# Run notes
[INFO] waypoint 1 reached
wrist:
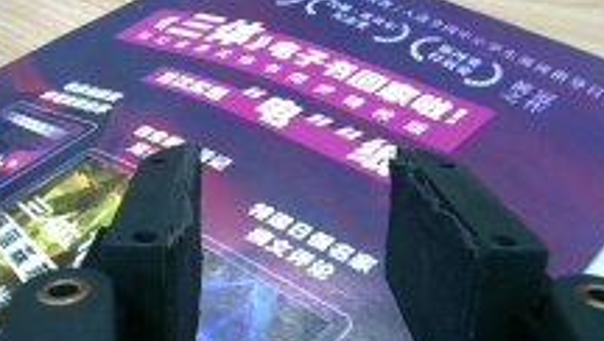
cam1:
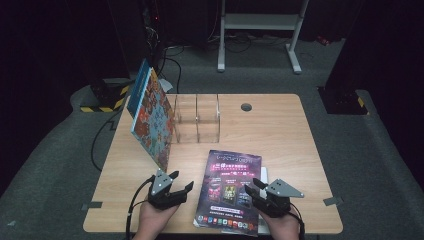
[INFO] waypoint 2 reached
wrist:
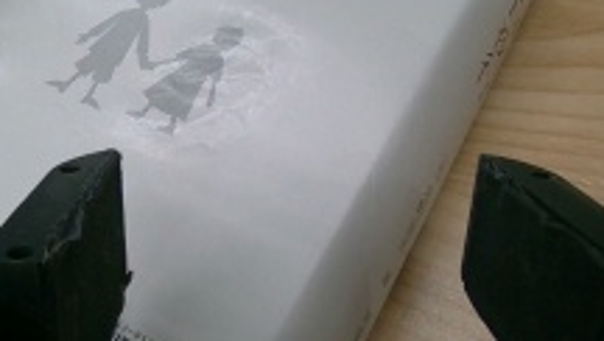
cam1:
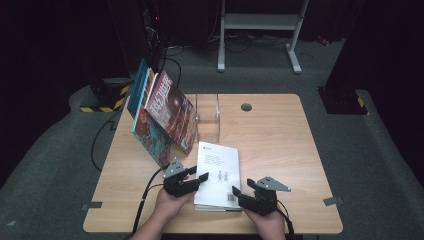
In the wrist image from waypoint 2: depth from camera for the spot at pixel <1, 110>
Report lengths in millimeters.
139

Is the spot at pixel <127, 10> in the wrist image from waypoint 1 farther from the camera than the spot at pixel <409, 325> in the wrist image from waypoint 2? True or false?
True

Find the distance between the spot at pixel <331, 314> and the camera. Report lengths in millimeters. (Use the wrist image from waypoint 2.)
125

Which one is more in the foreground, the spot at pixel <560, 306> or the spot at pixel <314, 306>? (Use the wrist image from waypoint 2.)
spot at pixel <560, 306>

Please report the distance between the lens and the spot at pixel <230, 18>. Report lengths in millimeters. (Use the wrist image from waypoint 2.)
151

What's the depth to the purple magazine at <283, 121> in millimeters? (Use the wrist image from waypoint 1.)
169

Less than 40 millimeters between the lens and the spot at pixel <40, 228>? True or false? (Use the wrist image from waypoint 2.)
False

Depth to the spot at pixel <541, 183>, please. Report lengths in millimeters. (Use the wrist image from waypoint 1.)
153

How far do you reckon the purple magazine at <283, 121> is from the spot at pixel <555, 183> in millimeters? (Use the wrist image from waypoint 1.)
70

